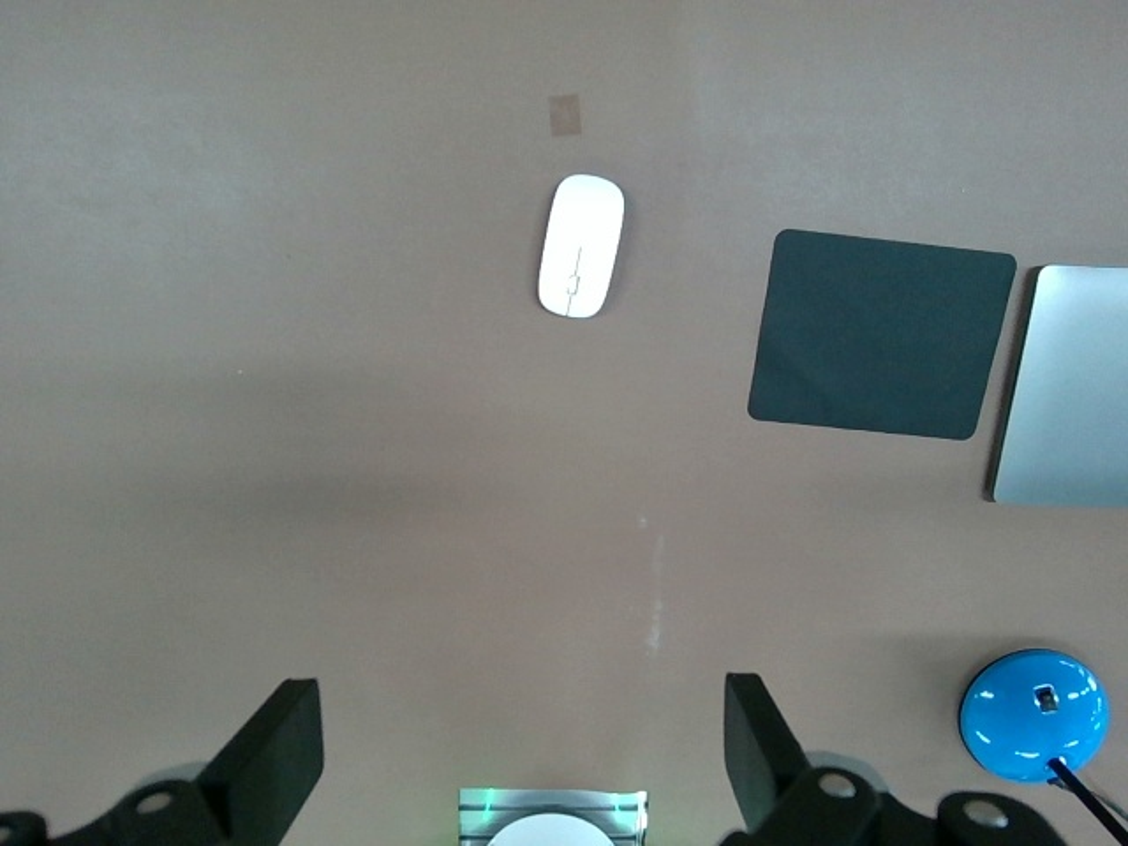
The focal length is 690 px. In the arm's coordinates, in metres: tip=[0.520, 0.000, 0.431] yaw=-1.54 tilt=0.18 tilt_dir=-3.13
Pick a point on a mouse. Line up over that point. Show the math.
Mouse: at (586, 219)
Spot straight below the gripper: (558, 368)
Error right in the image ≈ 0.025 m
Error up in the image ≈ 0.122 m
Image right, in the arm's axes = (cos(yaw), sin(yaw)) = (cos(-1.54), sin(-1.54)) = (0.031, -1.000)
Image up, in the arm's axes = (-sin(yaw), cos(yaw)) = (1.000, 0.031)
Move = error right * image right + error up * image up = 0.025 * (0.031, -1.000) + 0.122 * (1.000, 0.031) = (0.123, -0.021) m
Target = tip + move = (0.520, 0.000) + (0.123, -0.021) = (0.643, -0.021) m
Length of the move = sqrt(0.123^2 + (-0.021)^2) = 0.125 m
Lined up already (within 0.02 m)? 0.125 >= 0.02, so no
